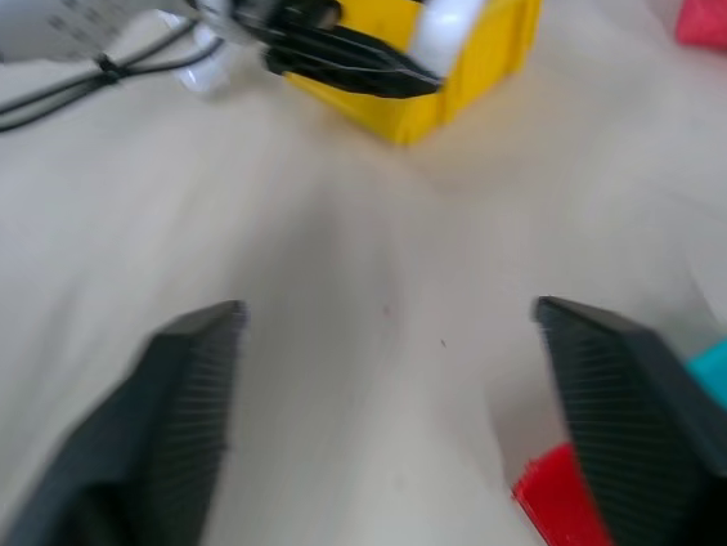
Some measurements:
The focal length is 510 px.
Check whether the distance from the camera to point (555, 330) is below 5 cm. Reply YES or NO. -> NO
